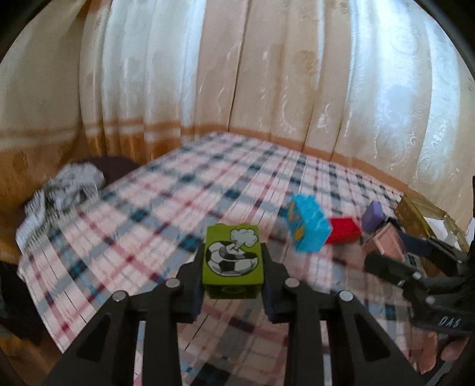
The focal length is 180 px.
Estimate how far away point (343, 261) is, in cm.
18.2
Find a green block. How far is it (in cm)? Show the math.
Position in the image: (233, 270)
Endpoints: (203, 261), (262, 261)
Size in pixels = 262 − 203 = 59 px
Physical size ≈ 3.1 cm
Distance from the camera = focal length × physical size ÷ size in pixels = 180 × 3.1 ÷ 59 = 9.5 cm
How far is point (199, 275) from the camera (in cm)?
8.6
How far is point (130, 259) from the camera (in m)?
0.157
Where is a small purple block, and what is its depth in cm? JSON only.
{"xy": [373, 216], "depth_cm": 20.7}
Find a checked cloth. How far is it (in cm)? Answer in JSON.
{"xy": [131, 239], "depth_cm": 17.8}
